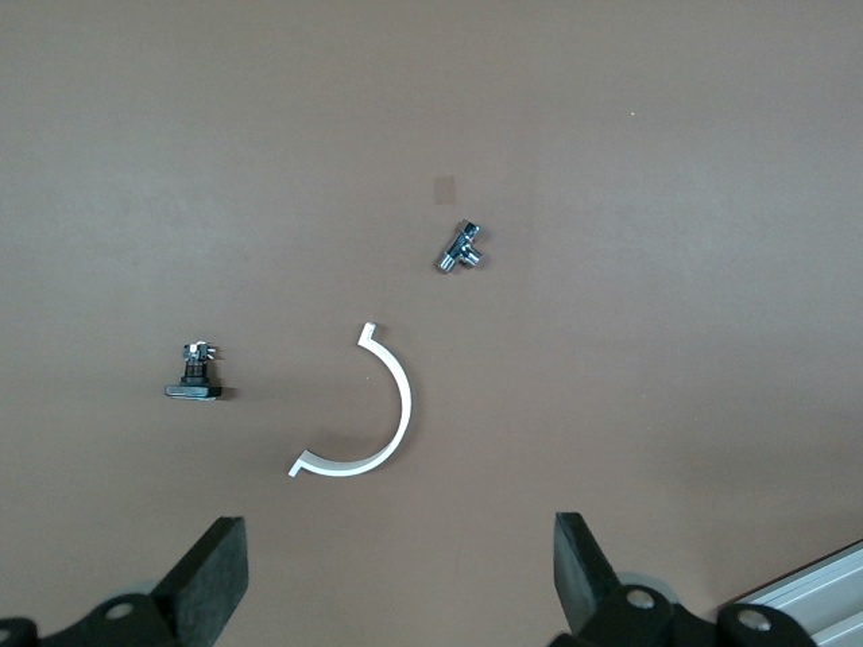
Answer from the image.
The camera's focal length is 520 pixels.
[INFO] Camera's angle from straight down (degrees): 5
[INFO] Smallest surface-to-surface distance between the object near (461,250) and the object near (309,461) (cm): 9.2
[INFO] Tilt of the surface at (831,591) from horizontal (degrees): 19
